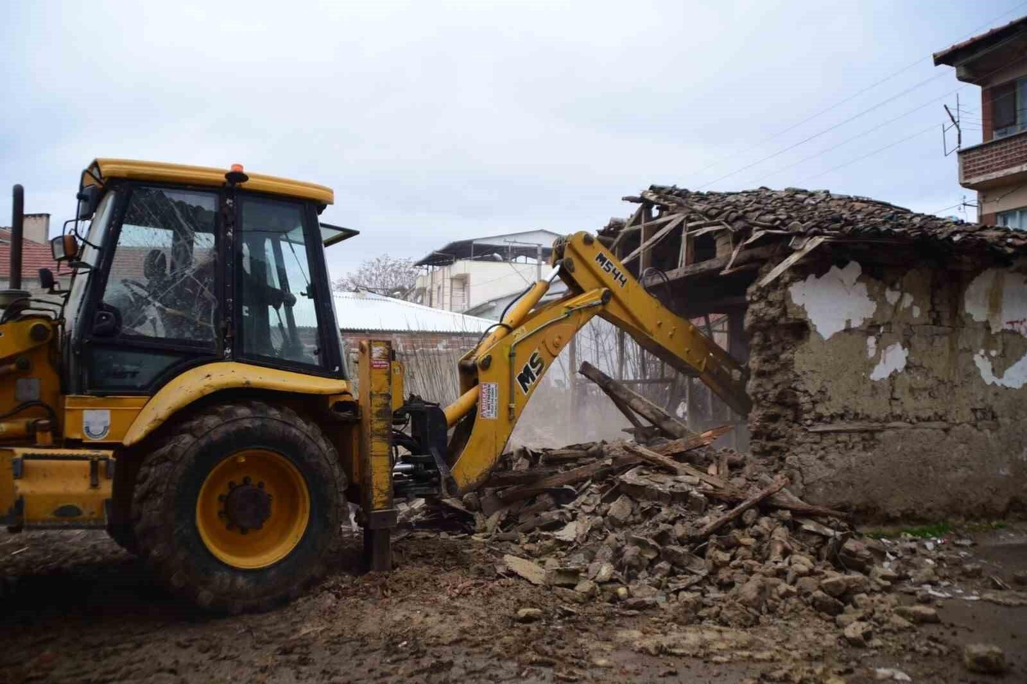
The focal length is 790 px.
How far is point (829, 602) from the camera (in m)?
5.176
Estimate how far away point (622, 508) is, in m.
6.570
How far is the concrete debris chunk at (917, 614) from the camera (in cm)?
512.5
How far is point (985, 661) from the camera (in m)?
4.281
